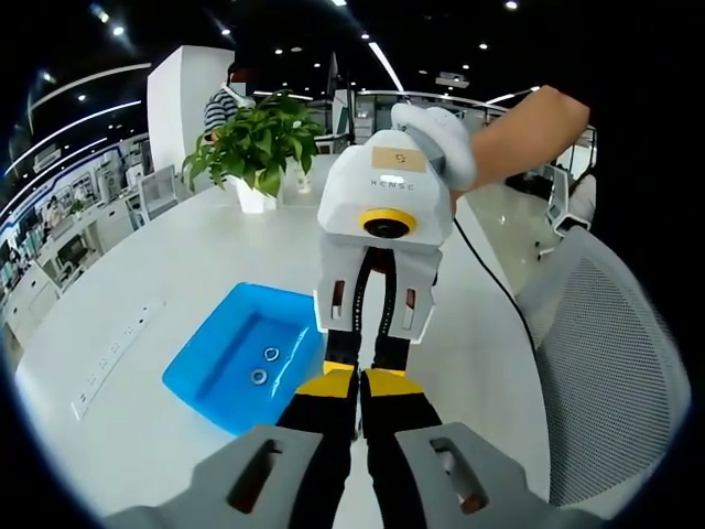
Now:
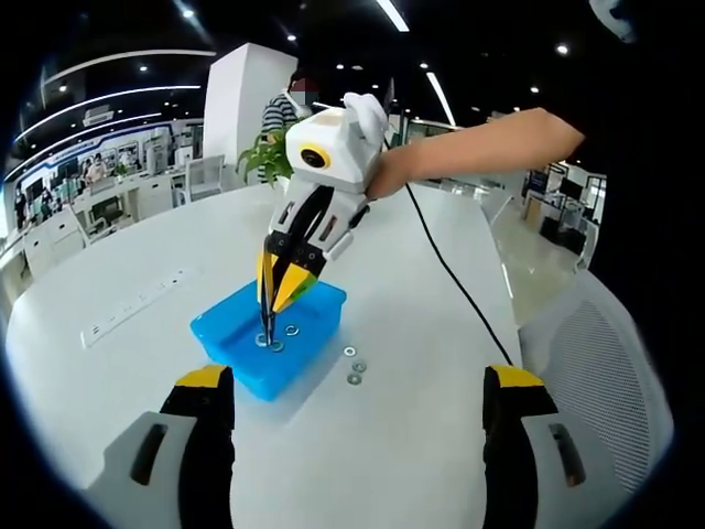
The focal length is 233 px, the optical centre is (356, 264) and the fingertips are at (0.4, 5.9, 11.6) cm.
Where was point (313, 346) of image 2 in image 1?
[296, 369]
